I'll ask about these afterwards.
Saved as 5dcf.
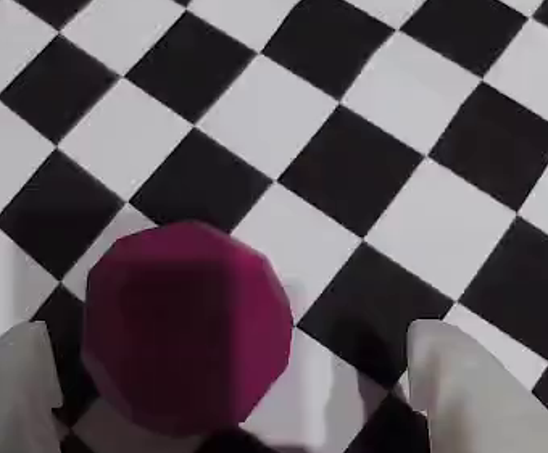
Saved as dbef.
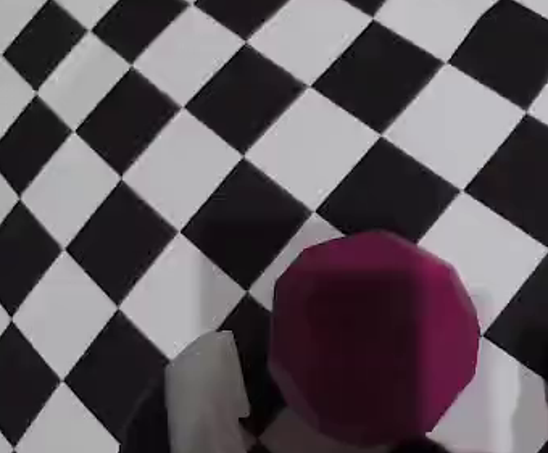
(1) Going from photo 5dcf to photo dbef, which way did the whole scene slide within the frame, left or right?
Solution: right
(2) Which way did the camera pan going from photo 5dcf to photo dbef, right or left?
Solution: left
